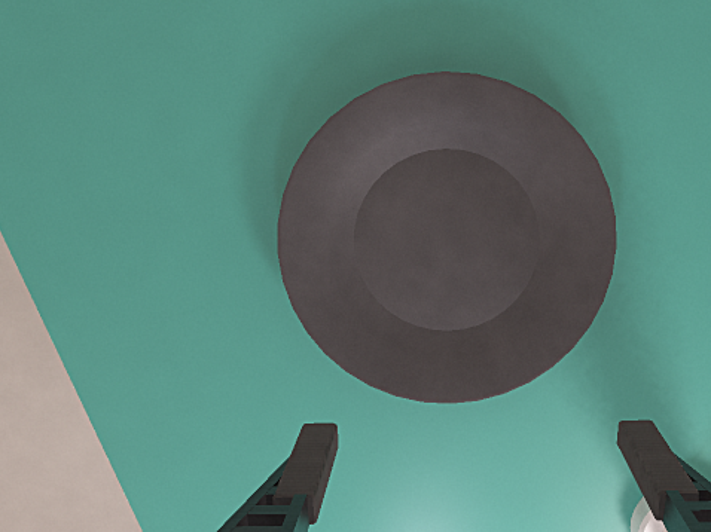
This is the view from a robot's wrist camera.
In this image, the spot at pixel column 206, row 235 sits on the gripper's left.
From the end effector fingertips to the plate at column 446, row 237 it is 27.4 cm.
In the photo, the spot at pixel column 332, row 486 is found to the left of the gripper.
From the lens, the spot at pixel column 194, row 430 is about 47.1 cm away.
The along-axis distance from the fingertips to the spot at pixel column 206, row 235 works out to 27.7 cm.
